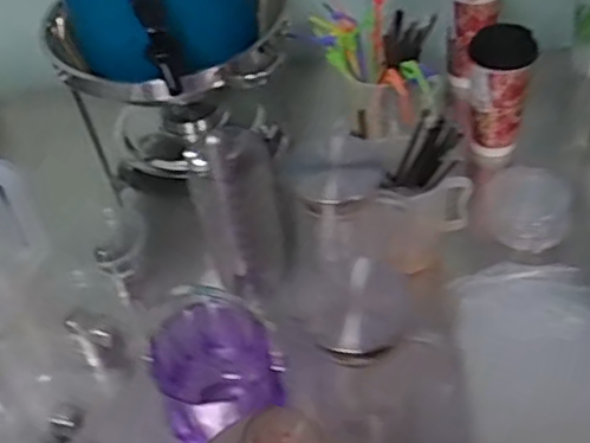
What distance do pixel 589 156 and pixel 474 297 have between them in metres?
0.387

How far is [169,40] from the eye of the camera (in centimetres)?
85.1

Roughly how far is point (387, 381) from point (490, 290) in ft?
0.629

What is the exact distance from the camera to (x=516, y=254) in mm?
916

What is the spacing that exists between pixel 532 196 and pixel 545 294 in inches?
5.49

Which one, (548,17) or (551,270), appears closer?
(551,270)

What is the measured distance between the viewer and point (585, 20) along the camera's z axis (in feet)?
3.774

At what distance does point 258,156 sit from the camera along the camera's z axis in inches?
31.01

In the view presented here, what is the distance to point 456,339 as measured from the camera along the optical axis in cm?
81.3

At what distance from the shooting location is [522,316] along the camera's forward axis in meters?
0.833

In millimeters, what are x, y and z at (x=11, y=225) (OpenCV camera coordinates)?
(-325, 5, 853)

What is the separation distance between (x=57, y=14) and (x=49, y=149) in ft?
0.757

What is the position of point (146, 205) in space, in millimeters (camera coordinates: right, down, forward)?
(-227, -24, 1127)

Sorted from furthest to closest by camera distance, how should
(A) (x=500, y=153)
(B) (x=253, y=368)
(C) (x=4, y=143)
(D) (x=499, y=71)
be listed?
(C) (x=4, y=143) → (A) (x=500, y=153) → (D) (x=499, y=71) → (B) (x=253, y=368)

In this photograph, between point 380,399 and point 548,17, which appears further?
point 548,17

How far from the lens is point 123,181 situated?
1.107m

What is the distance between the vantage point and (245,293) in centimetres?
90.8

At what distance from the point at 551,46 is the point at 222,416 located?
97.4 centimetres

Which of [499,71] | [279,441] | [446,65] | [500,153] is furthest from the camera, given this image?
[446,65]

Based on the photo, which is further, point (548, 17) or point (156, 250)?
point (548, 17)

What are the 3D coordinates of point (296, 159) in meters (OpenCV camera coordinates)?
(0.002, -0.099, 1.169)

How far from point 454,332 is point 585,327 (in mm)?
143

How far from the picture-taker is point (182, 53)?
895 mm
